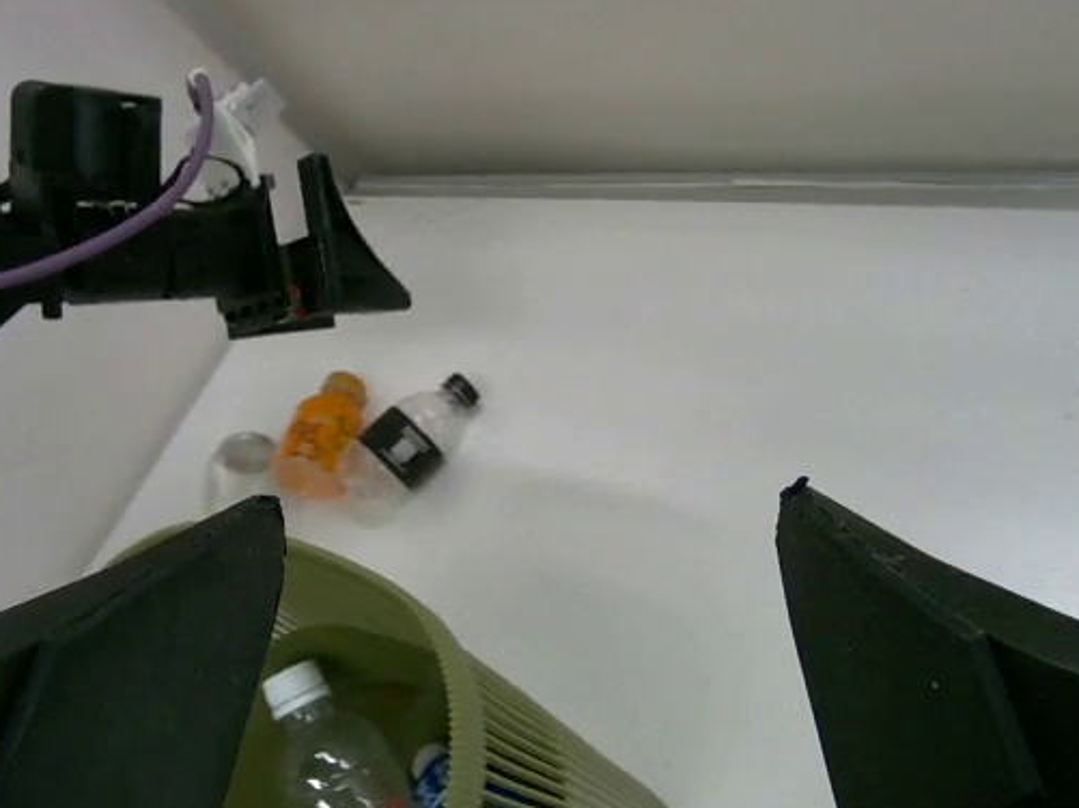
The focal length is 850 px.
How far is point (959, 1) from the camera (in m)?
0.561
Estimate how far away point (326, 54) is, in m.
0.911
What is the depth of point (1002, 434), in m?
0.540
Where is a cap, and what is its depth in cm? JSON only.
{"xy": [300, 684], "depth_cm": 44.8}
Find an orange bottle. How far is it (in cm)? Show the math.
Pixel: (328, 419)
Opposite edges: (303, 494), (340, 372)
Size in pixels = sqrt((340 - 303)**2 + (494 - 372)**2) = 127 px
Real size ~ 12.2 cm
Distance from the camera = focal length * real size / size in pixels = 850 * 12.2 / 127 = 81.7 cm
